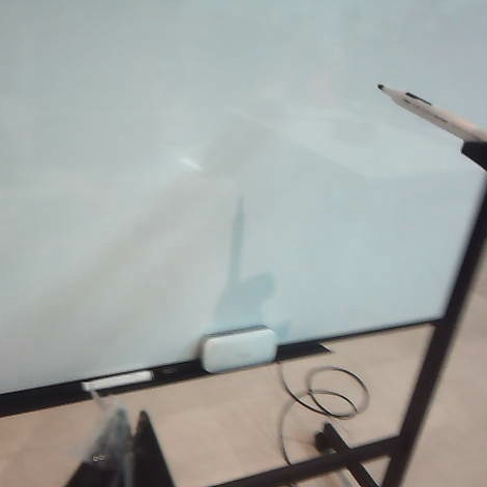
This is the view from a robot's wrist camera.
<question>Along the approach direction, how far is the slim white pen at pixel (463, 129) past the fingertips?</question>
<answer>Looks like 35.9 cm.</answer>
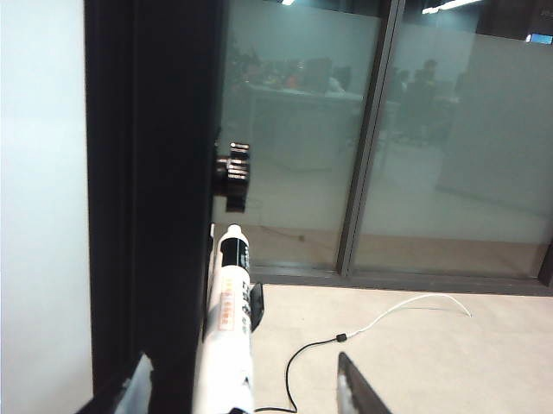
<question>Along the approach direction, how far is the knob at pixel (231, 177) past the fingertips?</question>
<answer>Looks like 4.1 cm.</answer>
